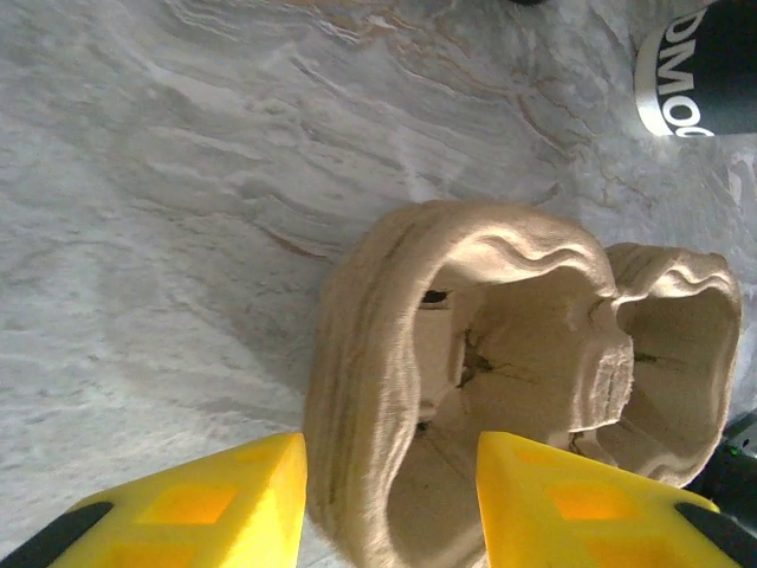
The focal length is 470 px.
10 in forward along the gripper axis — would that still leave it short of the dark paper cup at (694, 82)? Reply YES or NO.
NO
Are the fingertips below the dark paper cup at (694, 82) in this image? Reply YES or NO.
YES
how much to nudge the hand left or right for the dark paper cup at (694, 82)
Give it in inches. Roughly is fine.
right by 6 in
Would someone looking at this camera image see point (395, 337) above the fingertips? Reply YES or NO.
YES
